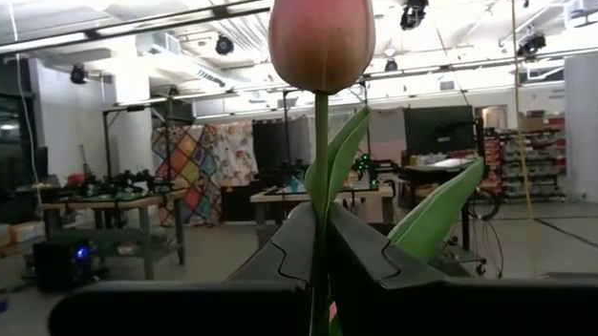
Operator: The pink tulip at pixel [321, 40] is how far from the camera?
A) 6 cm
B) 9 cm
Robot: B) 9 cm
Operator: How far is the spot at [193, 217] from me, looking through this camera?
A) 1632 cm
B) 731 cm
C) 489 cm
D) 1092 cm
Robot: C) 489 cm
Operator: closest to cam between the spot at [364, 190] and the spot at [122, 253]?
A) the spot at [122, 253]
B) the spot at [364, 190]
Robot: B) the spot at [364, 190]
Operator: Would you say the spot at [189, 18] lies more than 110 cm from where the camera is?
A) No
B) Yes
Robot: B) Yes
Operator: Range to the spot at [548, 148]?
A) 866 cm
B) 1468 cm
C) 511 cm
Robot: C) 511 cm
Operator: I want to know how far the spot at [29, 309] is from the camera.
A) 76 cm
B) 139 cm
C) 251 cm
Robot: C) 251 cm
Operator: Camera-to-spot at [468, 136] range?
A) 280 cm
B) 1207 cm
C) 582 cm
Robot: A) 280 cm
